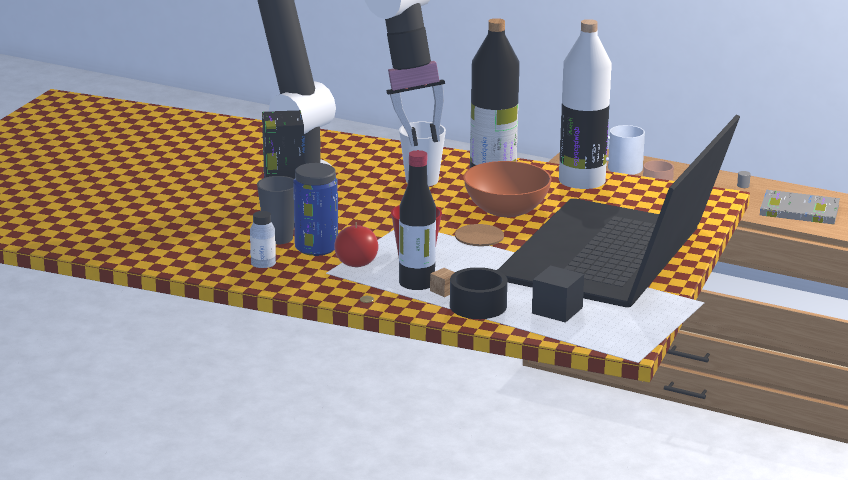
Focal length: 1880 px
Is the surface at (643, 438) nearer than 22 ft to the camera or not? yes
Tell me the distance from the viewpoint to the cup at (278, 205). around 10.6 ft
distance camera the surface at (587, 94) around 11.3 ft
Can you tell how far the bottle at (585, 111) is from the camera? around 11.3 ft
